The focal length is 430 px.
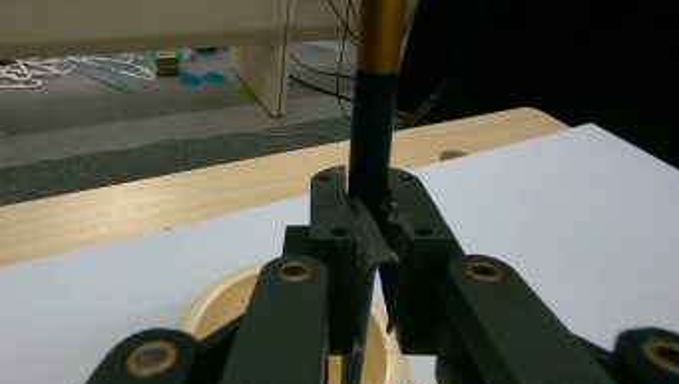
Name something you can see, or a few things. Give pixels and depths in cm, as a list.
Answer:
- holder (226, 305): 19.7 cm
- brush (377, 84): 8.9 cm

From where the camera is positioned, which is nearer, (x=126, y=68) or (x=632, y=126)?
(x=632, y=126)

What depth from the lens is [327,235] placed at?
0.082 metres

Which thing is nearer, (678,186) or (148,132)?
(678,186)

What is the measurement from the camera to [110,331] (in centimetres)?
27.4

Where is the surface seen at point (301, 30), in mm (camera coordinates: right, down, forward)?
(-146, -618, 1624)

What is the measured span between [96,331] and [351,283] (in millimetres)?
257

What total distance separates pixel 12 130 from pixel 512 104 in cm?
172.5

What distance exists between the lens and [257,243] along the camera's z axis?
35.0 centimetres

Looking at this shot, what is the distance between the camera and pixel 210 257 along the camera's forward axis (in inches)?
13.05

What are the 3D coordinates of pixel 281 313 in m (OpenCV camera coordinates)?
(-0.008, 0.017, 0.063)

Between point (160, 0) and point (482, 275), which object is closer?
point (482, 275)

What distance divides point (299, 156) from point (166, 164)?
3.762 feet

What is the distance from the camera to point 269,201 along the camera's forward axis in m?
0.426

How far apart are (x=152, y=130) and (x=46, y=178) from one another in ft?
1.348

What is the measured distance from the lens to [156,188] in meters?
0.419

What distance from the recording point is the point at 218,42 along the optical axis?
1.540 meters

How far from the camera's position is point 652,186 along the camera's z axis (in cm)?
51.2
